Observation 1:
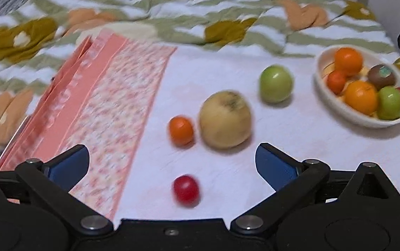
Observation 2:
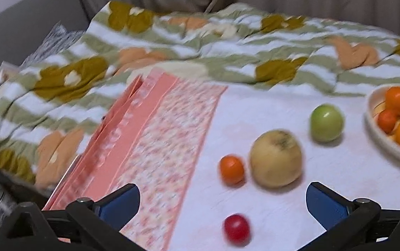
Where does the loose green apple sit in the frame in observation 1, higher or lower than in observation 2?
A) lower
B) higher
B) higher
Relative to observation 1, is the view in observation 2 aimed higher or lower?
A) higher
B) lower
A) higher
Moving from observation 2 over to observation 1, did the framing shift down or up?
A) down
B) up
A) down
